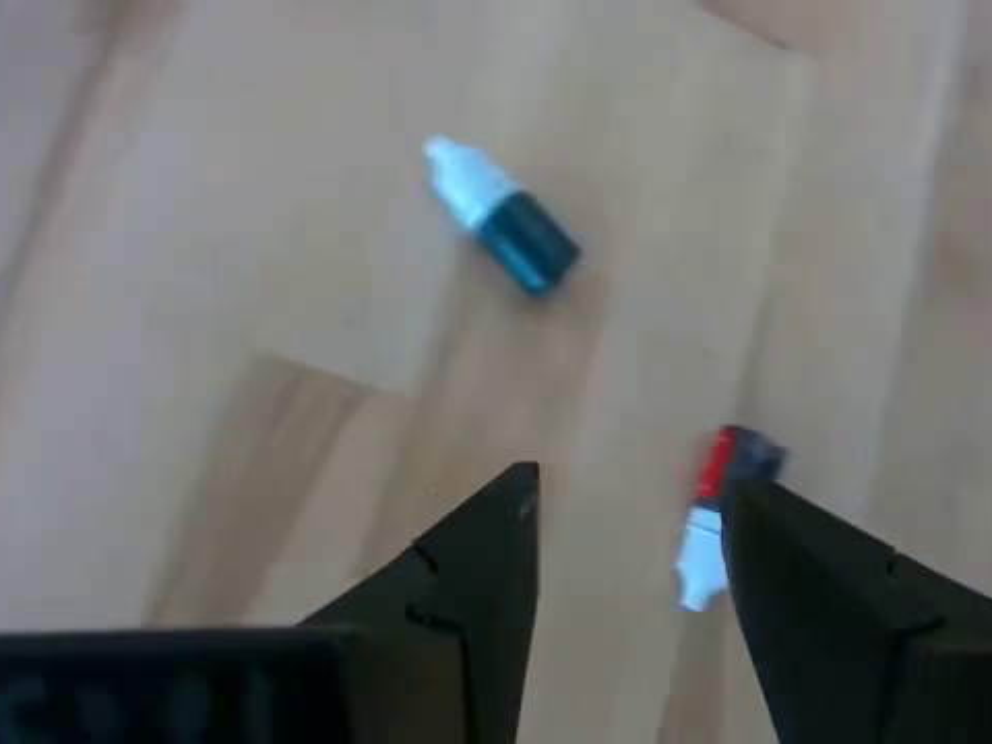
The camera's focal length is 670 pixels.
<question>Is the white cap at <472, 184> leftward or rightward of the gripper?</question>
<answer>left</answer>
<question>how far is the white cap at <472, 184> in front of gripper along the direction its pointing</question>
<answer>8.2 centimetres</answer>
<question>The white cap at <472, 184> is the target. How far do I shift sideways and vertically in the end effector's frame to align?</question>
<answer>left: 3.7 centimetres, then up: 4.4 centimetres</answer>
